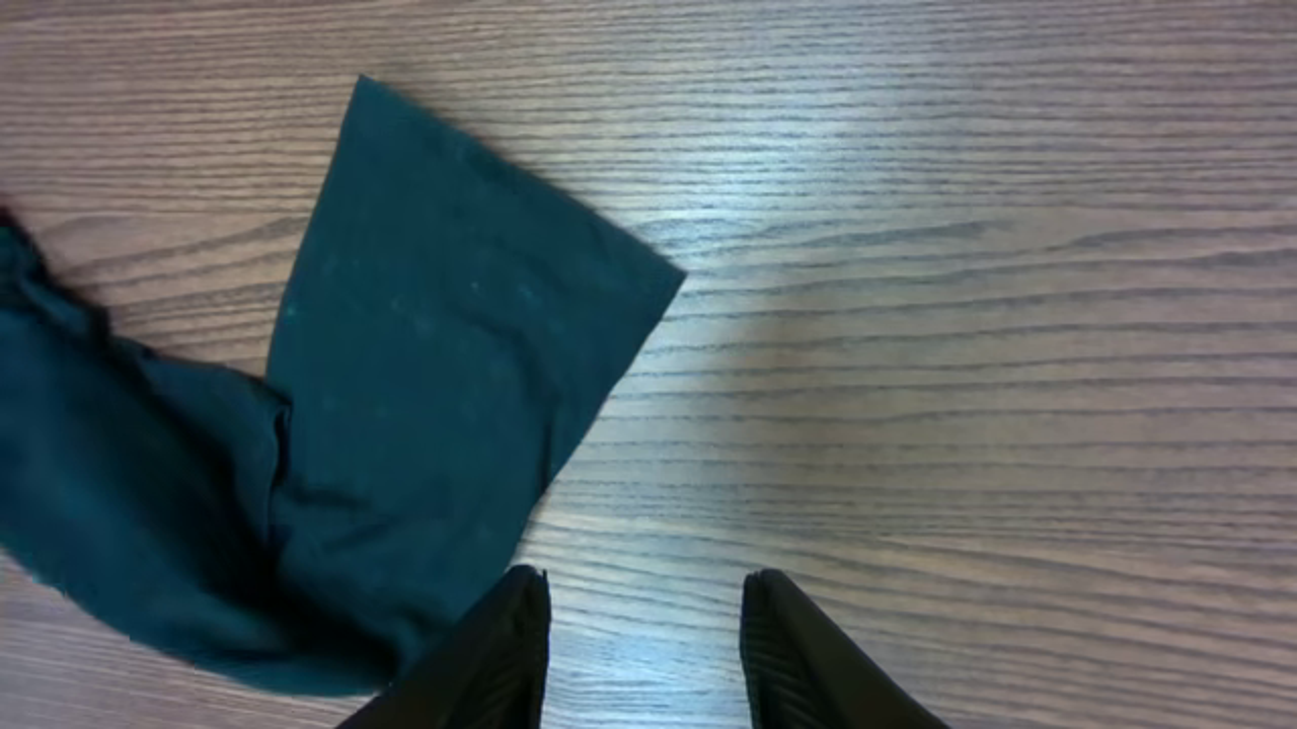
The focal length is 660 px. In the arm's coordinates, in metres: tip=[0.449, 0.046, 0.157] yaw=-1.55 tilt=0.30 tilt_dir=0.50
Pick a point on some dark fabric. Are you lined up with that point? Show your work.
Dark fabric: at (276, 539)
Spot straight below the gripper: (704, 385)
Offset right in the picture: about -0.189 m
Offset up in the picture: about -0.077 m
Picture right, in the arm's axes = (cos(yaw), sin(yaw)) = (cos(-1.55), sin(-1.55)) = (0.021, -1.000)
Picture up, in the arm's axes = (-sin(yaw), cos(yaw)) = (1.000, 0.021)
Move = offset right * picture right + offset up * picture up = -0.189 * (0.021, -1.000) + (-0.077) * (1.000, 0.021) = (-0.081, 0.187) m
Target = tip + move = (0.449, 0.046) + (-0.081, 0.187) = (0.368, 0.233) m
Length of the move = sqrt((-0.081)^2 + 0.187^2) = 0.204 m
Lined up (within 0.02 m)? 0.204 >= 0.02, so no
